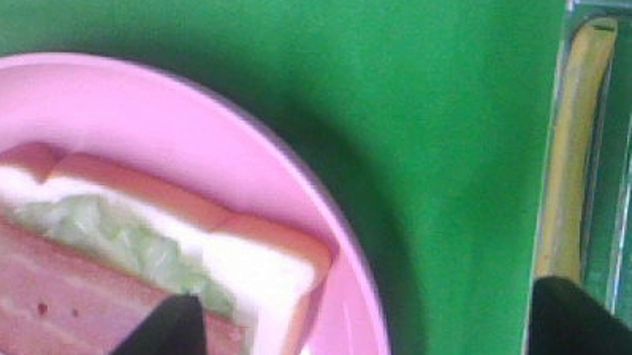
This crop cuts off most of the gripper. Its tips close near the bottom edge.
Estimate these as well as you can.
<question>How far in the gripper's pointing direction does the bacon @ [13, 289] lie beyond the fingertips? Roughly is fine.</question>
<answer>13 centimetres</answer>
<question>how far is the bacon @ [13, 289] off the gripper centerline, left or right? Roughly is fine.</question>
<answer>left 11 centimetres</answer>
